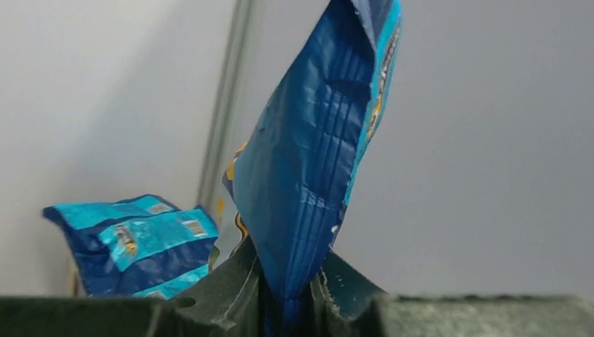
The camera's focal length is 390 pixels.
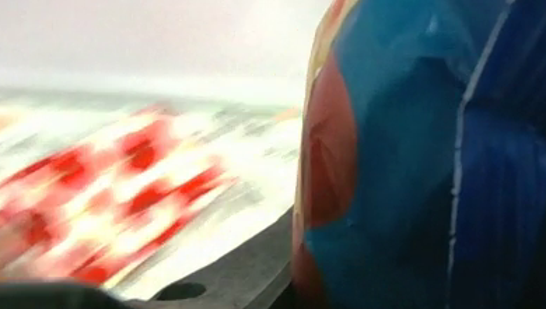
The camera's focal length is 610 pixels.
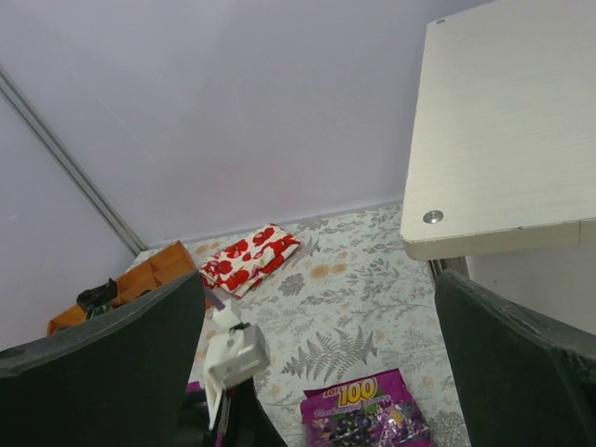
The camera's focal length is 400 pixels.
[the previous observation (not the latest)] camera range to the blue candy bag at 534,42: 5.9 cm
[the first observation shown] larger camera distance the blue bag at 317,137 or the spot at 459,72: the spot at 459,72
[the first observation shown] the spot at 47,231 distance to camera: 64.3 cm
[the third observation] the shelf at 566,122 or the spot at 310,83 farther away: the spot at 310,83
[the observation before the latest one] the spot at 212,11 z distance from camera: 64.4 cm
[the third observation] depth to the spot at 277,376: 62.8 cm
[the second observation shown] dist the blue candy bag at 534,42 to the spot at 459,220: 2.1 cm
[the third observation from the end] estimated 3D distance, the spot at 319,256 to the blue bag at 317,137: 2.7 cm
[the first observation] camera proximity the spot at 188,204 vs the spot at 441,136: the spot at 441,136
